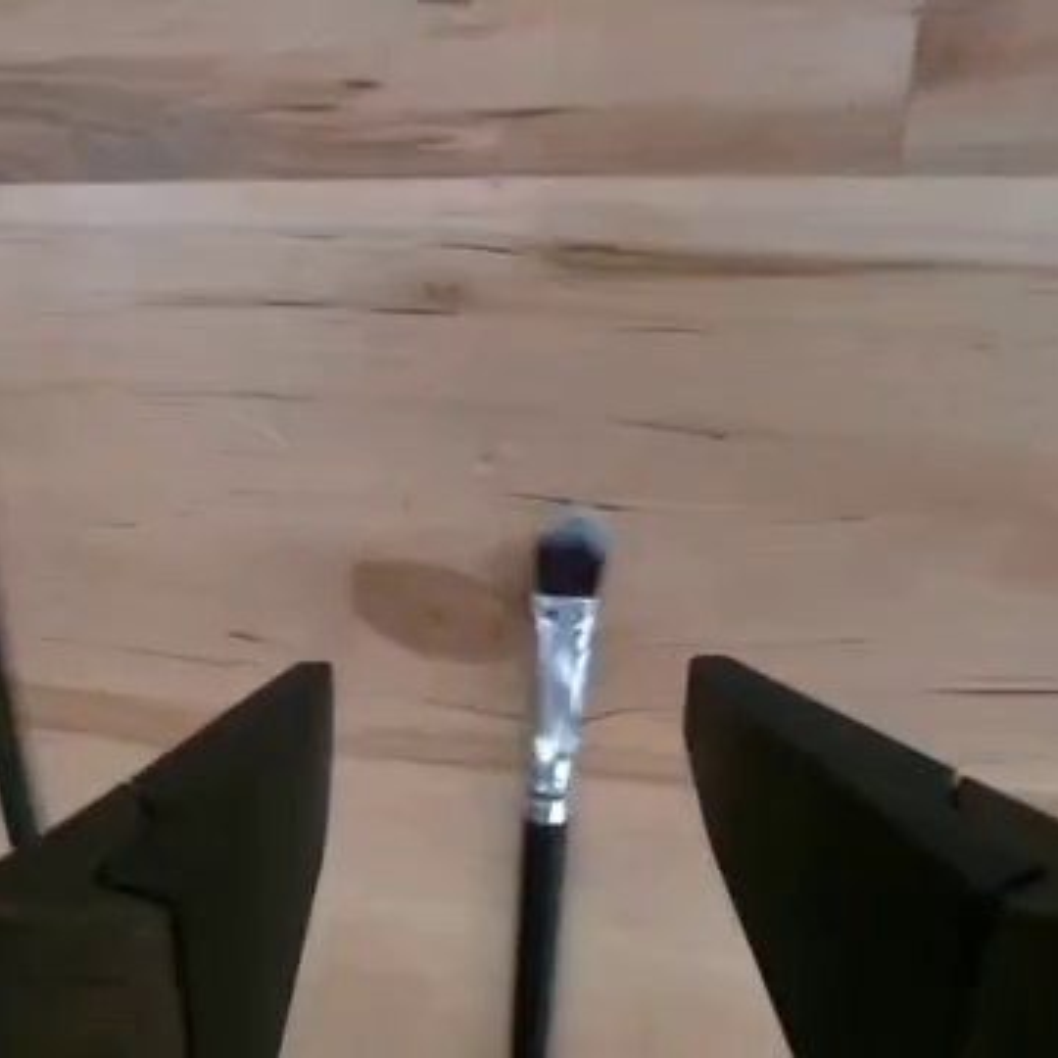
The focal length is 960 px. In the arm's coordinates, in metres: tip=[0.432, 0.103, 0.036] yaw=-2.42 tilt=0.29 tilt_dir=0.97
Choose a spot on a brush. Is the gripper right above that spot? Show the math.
Brush: at (571, 548)
Spot straight below the gripper: (580, 549)
Gap right in the image ≈ -0.002 m
Gap up in the image ≈ 0.001 m
Image right, in the arm's axes = (cos(yaw), sin(yaw)) = (cos(-2.42), sin(-2.42)) = (-0.751, -0.661)
Image up, in the arm's axes = (-sin(yaw), cos(yaw)) = (0.661, -0.751)
Move = gap right * image right + gap up * image up = -0.002 * (-0.751, -0.661) + 0.001 * (0.661, -0.751) = (0.002, 0.001) m
Target = tip + move = (0.432, 0.103) + (0.002, 0.001) = (0.434, 0.104) m
Length of the move = sqrt(0.002^2 + 0.001^2) = 0.002 m
Lined up (within 0.02 m)? 0.002 < 0.02, so yes
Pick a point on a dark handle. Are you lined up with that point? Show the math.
Dark handle: at (545, 839)
Spot straight below the gripper: (580, 549)
Gap right in the image ≈ -0.002 m
Gap up in the image ≈ -0.053 m
Image right, in the arm's axes = (cos(yaw), sin(yaw)) = (cos(-2.42), sin(-2.42)) = (-0.751, -0.661)
Image up, in the arm's axes = (-sin(yaw), cos(yaw)) = (0.661, -0.751)
Move = gap right * image right + gap up * image up = -0.002 * (-0.751, -0.661) + (-0.053) * (0.661, -0.751) = (-0.034, 0.041) m
Target = tip + move = (0.432, 0.103) + (-0.034, 0.041) = (0.398, 0.144) m
Length of the move = sqrt((-0.034)^2 + 0.041^2) = 0.053 m
Lined up (within 0.02 m)? 0.053 >= 0.02, so no
